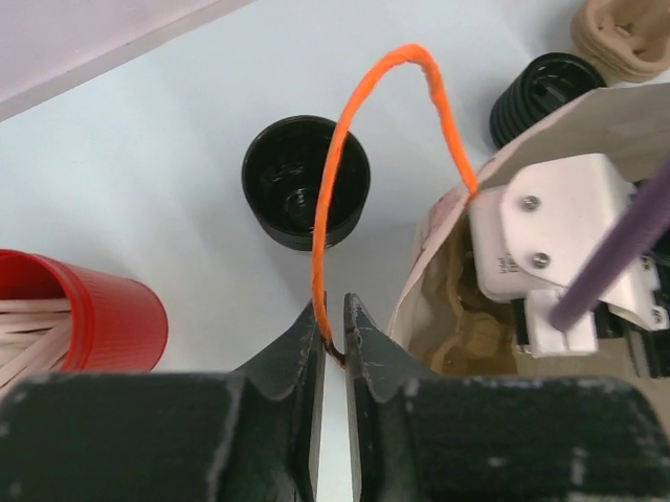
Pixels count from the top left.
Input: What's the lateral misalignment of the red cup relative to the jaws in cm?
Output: Approximately 16cm left.
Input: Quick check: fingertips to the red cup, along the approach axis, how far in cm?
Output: Close to 7cm.
